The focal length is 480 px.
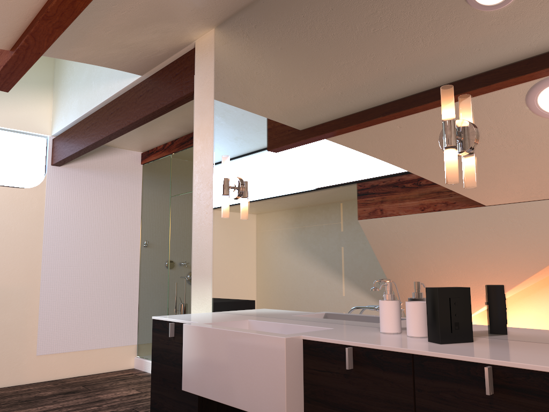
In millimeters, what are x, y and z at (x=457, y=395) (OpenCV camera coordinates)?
(458, 428, 1193)

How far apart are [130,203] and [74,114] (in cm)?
129

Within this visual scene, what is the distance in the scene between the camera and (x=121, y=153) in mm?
5535

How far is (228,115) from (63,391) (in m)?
3.21

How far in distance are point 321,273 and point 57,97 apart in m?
4.16

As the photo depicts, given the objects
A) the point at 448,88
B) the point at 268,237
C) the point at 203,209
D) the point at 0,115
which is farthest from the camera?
the point at 0,115

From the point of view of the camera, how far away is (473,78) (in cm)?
161

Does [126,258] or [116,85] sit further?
[126,258]

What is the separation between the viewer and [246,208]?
2439 millimetres

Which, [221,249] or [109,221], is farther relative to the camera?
[109,221]

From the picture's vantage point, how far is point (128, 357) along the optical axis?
5386mm

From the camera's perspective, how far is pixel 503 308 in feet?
4.81

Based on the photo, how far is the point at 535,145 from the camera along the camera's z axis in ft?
4.70

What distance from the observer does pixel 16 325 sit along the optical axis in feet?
15.2

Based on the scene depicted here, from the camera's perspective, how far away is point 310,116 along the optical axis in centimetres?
216

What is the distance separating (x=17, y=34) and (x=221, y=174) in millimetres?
1139

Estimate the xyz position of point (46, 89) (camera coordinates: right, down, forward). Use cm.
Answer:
(-243, -144, 506)

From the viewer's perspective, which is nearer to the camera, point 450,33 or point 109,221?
point 450,33

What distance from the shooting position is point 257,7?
2.56m

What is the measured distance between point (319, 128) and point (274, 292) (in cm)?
78

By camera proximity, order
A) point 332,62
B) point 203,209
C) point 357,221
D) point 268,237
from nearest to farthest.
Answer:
point 357,221, point 332,62, point 268,237, point 203,209

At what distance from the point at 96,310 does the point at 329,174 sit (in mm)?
3978

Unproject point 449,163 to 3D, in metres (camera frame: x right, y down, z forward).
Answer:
(0.57, -0.20, 1.55)
